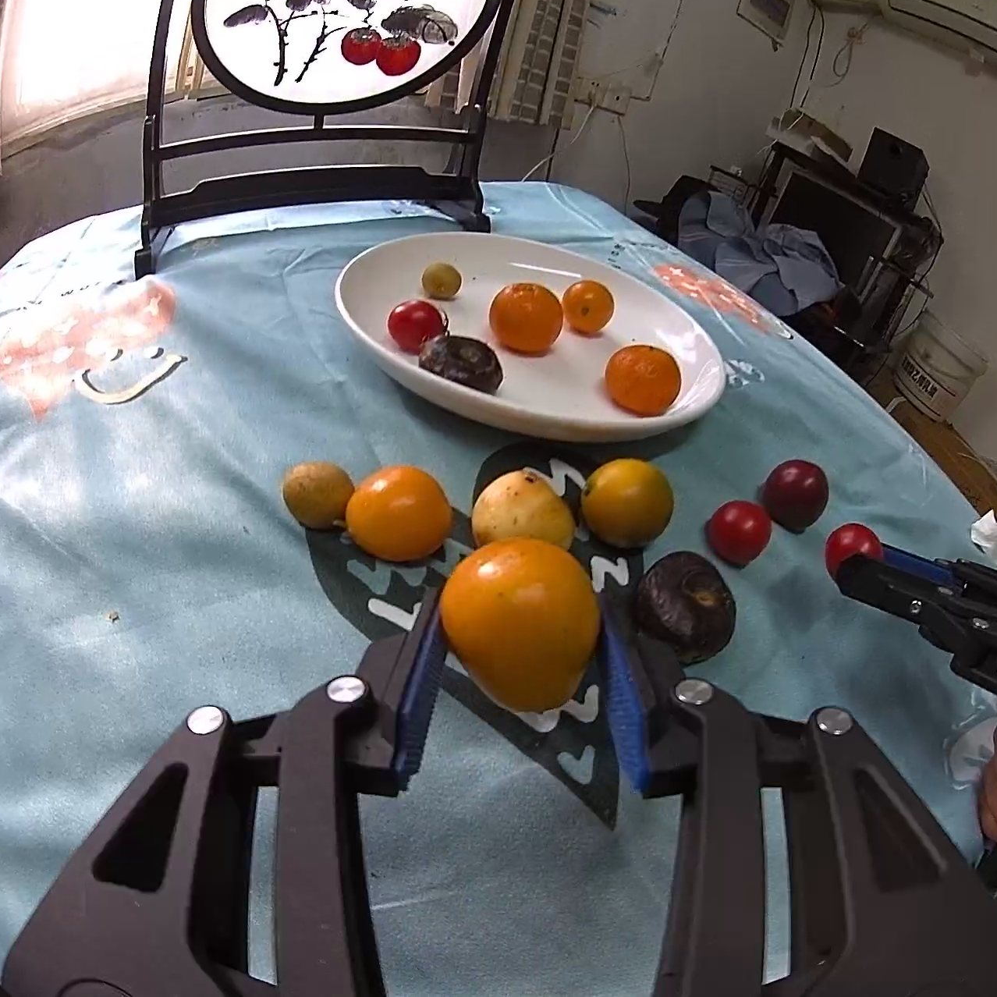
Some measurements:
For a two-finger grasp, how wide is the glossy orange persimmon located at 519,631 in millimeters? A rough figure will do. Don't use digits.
Thirty-six millimetres
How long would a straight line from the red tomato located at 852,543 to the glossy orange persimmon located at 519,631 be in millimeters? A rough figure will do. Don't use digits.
One hundred fifty-two millimetres
